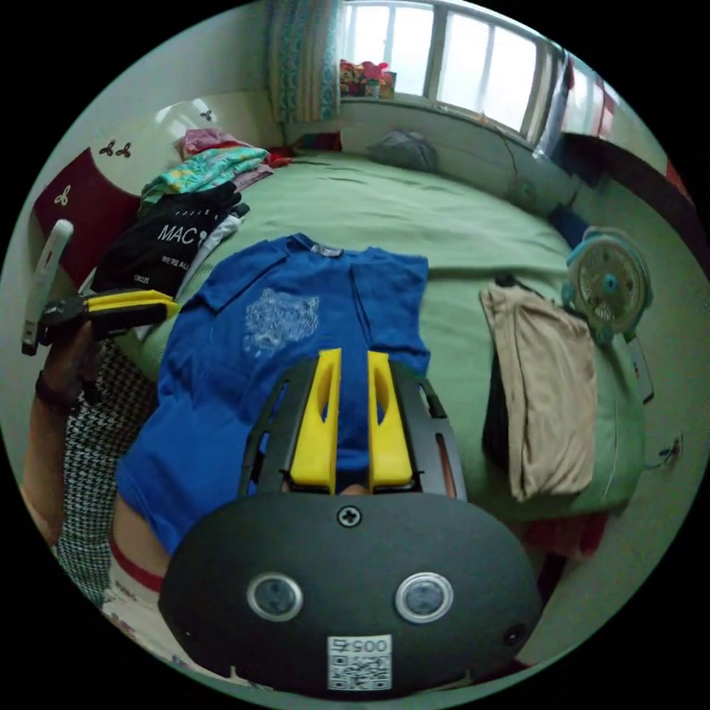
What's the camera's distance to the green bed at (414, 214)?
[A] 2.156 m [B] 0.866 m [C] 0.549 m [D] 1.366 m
C
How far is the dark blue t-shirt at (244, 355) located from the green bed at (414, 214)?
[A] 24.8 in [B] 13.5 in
A
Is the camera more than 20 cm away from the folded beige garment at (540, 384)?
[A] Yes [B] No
A
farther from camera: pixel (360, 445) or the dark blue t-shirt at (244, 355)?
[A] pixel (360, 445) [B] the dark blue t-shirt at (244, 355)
B
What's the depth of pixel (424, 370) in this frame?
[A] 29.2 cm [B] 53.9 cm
A
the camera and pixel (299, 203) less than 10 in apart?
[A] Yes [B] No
B
